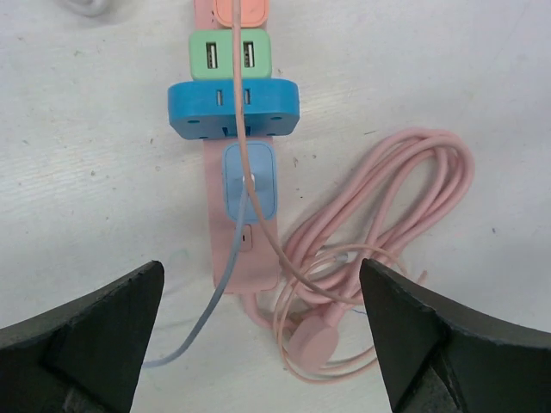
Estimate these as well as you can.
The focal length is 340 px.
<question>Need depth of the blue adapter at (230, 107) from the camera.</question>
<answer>approx. 6.1 inches</answer>
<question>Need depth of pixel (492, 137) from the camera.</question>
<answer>approx. 11.0 inches</answer>
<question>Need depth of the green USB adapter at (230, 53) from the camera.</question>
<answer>approx. 6.4 inches</answer>
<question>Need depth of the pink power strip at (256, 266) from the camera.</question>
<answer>approx. 8.7 inches</answer>
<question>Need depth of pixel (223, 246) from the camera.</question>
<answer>approx. 8.6 inches</answer>
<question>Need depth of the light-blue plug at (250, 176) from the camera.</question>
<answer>approx. 6.6 inches</answer>
